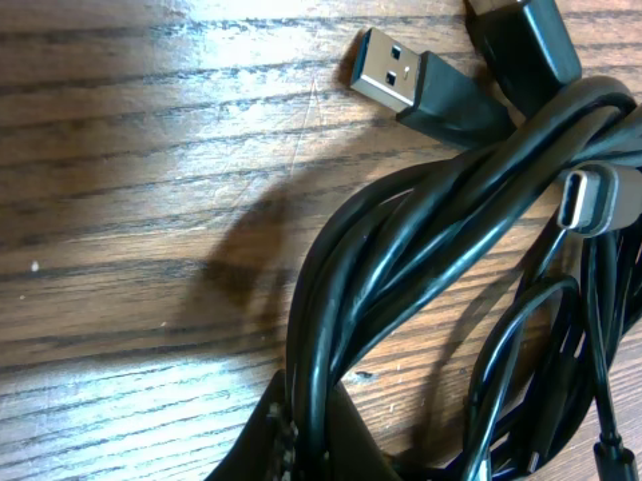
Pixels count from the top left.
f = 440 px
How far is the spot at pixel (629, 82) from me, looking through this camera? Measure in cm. 12.9 cm
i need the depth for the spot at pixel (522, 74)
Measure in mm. 99 mm
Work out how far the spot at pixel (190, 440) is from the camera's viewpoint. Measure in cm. 10.4 cm
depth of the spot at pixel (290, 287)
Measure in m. 0.101 m
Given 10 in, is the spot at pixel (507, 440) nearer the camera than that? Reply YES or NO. YES
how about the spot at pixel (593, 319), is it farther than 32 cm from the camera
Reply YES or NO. NO
